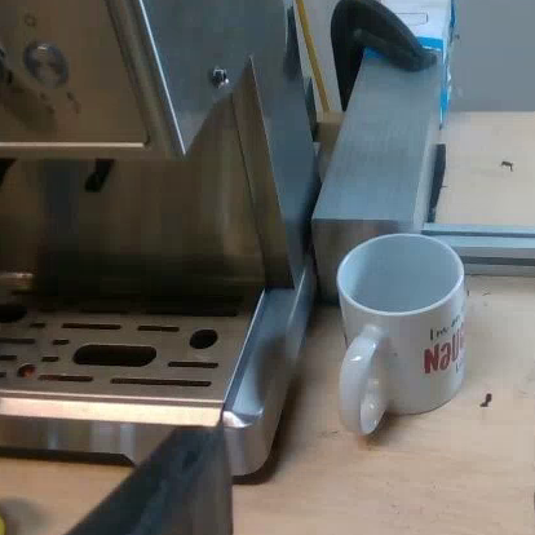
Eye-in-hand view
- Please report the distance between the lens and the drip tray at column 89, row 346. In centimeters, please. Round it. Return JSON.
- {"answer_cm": 53}
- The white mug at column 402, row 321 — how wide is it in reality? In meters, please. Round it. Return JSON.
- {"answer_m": 0.08}
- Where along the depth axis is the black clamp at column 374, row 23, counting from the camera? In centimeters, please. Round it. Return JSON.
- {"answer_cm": 77}
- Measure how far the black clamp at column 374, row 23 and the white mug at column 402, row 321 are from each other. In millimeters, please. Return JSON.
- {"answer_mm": 406}
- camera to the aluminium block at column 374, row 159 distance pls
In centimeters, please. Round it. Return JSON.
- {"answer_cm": 64}
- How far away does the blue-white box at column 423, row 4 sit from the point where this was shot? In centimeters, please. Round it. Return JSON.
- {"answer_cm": 88}
